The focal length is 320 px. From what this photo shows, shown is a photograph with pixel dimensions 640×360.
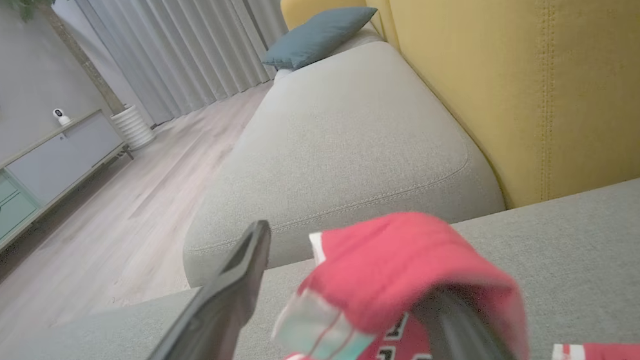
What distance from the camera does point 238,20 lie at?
3379 millimetres

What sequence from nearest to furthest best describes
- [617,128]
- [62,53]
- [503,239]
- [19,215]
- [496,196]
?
[503,239] → [617,128] → [496,196] → [19,215] → [62,53]

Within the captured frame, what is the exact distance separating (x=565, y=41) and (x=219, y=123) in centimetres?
278.0

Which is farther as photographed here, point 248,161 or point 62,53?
point 62,53

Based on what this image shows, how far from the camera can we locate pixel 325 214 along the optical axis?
48.8 cm

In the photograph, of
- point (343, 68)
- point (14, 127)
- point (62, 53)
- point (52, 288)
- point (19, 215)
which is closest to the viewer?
point (343, 68)

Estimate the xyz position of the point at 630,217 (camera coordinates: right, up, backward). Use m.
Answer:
(0.264, -0.031, -0.253)

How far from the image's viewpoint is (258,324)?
0.296 m

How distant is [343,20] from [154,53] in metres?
2.904

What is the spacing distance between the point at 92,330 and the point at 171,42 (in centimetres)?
374.6

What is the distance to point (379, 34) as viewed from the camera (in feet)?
5.152

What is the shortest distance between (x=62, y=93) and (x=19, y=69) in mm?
351

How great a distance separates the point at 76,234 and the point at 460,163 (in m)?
2.198

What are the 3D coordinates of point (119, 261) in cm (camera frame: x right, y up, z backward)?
(-87.3, -35.4, -136.8)

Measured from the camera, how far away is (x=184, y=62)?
3609 mm

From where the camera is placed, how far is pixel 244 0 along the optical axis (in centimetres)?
330.9

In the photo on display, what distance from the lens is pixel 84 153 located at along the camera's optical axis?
2.503 metres

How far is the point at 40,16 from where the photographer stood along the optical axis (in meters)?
2.872

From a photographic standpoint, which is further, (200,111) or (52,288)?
(200,111)

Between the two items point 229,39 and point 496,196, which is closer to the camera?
point 496,196

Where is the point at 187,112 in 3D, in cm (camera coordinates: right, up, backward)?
(-157.6, 80.2, -388.9)

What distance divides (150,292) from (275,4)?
3108mm

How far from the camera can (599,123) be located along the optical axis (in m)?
0.334
